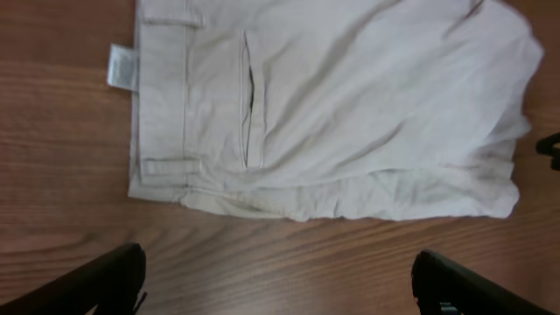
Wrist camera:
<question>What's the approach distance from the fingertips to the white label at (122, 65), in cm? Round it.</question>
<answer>20</answer>
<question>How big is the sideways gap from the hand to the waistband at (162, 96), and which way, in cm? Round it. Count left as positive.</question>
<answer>11</answer>
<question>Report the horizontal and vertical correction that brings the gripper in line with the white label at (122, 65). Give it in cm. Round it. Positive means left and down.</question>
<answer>[15, -3]</answer>
